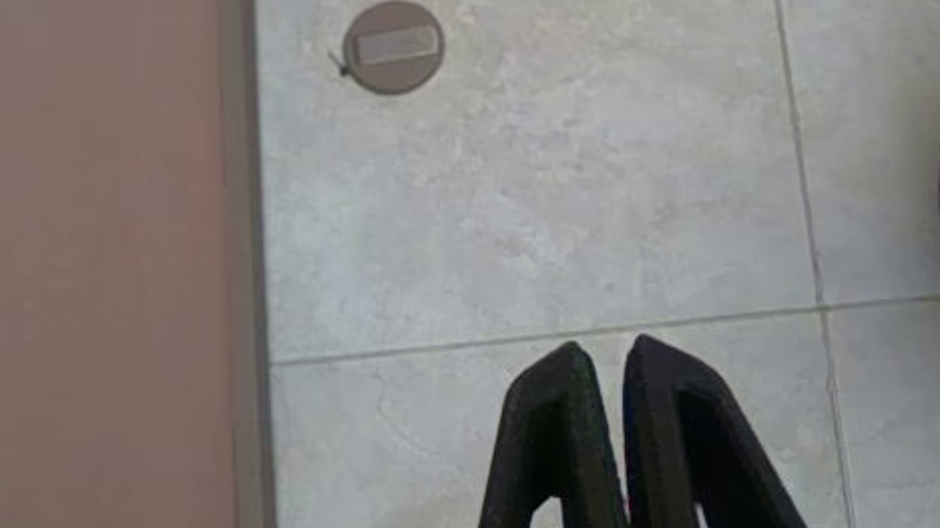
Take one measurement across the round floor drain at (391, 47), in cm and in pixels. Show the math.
Physical span: about 5.8 cm
Edges: (344, 47), (442, 47)
Span in pixels = 442 - 344 = 98 px
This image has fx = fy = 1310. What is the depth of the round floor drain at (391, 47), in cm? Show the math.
Distance = focal length * physical span / span in pixels = 1310 * 5.8 / 98 = 77.5 cm
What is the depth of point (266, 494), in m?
0.696
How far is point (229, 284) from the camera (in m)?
0.687
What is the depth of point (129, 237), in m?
0.535
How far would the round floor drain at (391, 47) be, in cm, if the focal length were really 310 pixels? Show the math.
Distance = focal length * physical span / span in pixels = 310 * 5.8 / 98 = 18.3 cm
